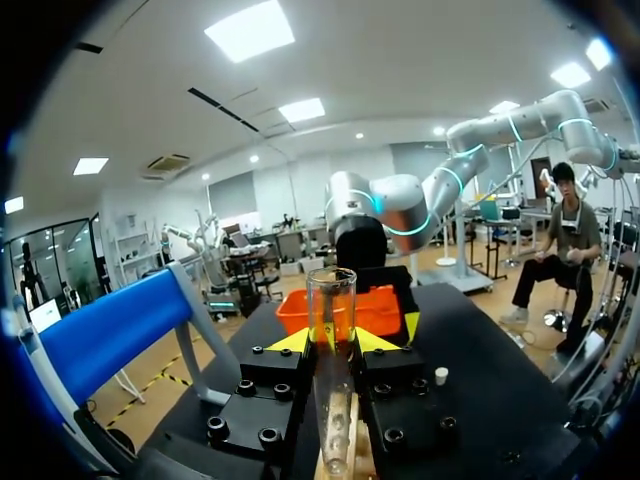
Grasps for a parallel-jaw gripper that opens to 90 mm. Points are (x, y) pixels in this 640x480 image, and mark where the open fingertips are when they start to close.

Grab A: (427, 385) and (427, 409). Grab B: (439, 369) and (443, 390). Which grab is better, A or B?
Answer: B

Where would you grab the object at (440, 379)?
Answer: [[428, 378], [451, 380]]

